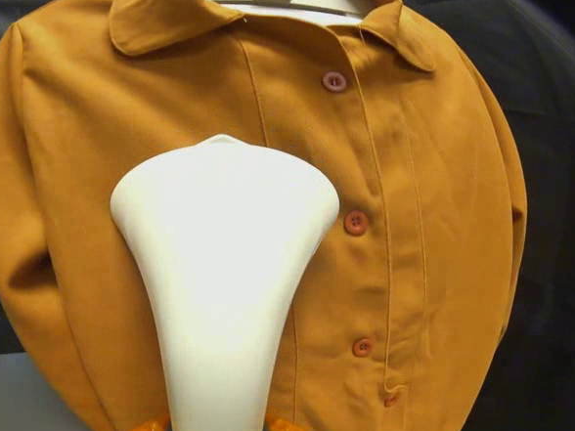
Query: In the actual world, point x=379, y=78 is how far from point x=111, y=361? In cm, please.
Result: 27.7
Query: Which one is less deep in the scene, point x=307, y=123 or point x=439, y=357?
Result: point x=307, y=123
Query: Length of the straight line joining point x=439, y=357 and point x=72, y=273? In cm, please.
Result: 28.9
Query: I'd like to know the distance between point x=334, y=129 and point x=307, y=123. In cm, please.
Result: 1.8
